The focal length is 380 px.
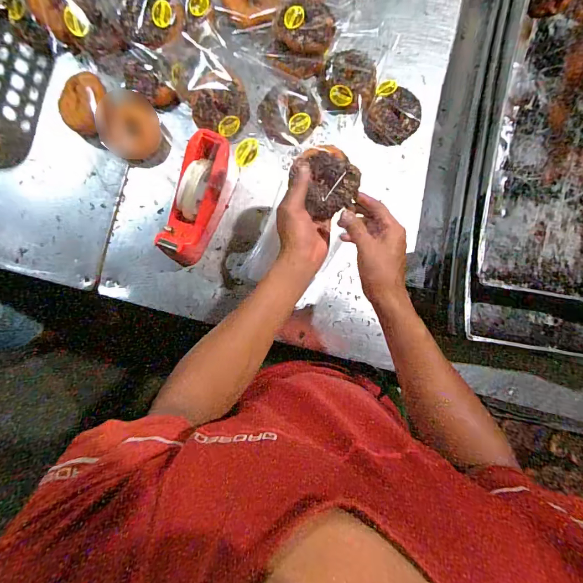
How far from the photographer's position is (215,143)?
0.580m

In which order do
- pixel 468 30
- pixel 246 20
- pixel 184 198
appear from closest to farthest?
pixel 184 198 → pixel 246 20 → pixel 468 30

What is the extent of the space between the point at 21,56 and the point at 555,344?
3.505 ft

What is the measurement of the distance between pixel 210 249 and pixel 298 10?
1.385 ft

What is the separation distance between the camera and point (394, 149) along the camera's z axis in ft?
2.304

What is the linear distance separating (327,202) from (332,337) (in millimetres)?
287

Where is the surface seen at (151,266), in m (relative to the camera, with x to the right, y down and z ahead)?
(-0.251, -0.044, 0.677)

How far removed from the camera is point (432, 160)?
73.6 centimetres

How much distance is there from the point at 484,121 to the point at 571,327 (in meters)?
0.385

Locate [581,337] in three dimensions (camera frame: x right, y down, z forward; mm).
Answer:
(510, 81, 664)

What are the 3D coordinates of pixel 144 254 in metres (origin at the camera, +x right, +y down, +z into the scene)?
(-0.265, -0.067, 0.677)

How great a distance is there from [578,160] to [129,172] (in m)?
0.790

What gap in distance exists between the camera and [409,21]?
27.45 inches

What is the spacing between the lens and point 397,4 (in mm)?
693

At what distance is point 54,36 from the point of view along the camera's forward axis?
602 mm

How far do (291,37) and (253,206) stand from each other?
0.940 feet

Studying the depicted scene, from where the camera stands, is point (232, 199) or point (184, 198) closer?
point (184, 198)

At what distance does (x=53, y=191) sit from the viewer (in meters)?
0.674

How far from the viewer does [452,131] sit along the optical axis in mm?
716

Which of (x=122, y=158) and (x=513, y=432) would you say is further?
(x=513, y=432)

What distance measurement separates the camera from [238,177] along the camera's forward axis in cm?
68.3

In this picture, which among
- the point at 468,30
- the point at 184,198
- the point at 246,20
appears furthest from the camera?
the point at 468,30

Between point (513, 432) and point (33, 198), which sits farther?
point (513, 432)
